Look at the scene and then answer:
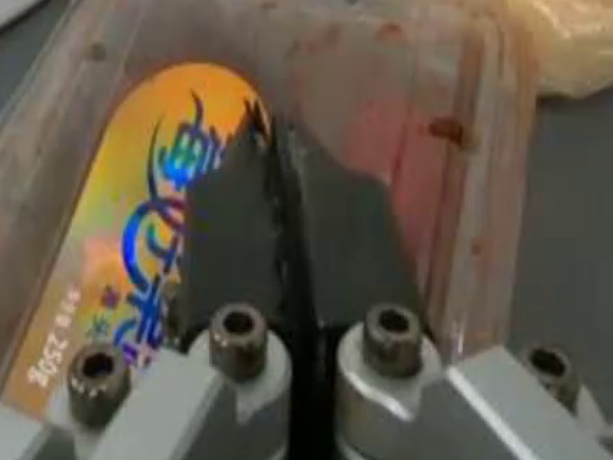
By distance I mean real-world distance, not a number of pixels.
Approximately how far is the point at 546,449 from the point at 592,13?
0.106 metres

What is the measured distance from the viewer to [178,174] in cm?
13.7

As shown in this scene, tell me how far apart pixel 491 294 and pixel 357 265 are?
2.23 inches

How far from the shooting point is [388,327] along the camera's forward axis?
0.315 ft

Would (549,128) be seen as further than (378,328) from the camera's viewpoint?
Yes

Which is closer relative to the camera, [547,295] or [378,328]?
[378,328]

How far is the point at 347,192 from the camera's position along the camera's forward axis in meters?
0.114

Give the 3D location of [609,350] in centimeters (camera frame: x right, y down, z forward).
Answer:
(5.8, 1.7, 14.7)

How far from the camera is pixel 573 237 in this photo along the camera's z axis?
0.514ft

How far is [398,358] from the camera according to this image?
0.299 feet

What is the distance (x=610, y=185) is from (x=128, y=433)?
4.88 inches

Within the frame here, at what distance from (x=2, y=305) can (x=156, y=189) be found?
0.053m

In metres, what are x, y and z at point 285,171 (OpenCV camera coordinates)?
(-0.004, -0.007, 0.116)

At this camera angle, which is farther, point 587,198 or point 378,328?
point 587,198

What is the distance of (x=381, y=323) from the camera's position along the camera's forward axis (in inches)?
3.75

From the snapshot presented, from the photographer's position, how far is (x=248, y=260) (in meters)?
0.105

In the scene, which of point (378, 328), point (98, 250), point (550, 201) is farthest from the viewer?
point (550, 201)

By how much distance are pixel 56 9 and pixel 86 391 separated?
159 mm

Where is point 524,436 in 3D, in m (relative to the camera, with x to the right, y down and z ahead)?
(0.022, 0.015, 0.075)

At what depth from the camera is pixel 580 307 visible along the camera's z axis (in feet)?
0.494

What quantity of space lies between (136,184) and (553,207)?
0.090m

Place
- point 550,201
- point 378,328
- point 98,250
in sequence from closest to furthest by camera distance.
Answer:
point 378,328
point 98,250
point 550,201

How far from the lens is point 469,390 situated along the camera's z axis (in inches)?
3.15
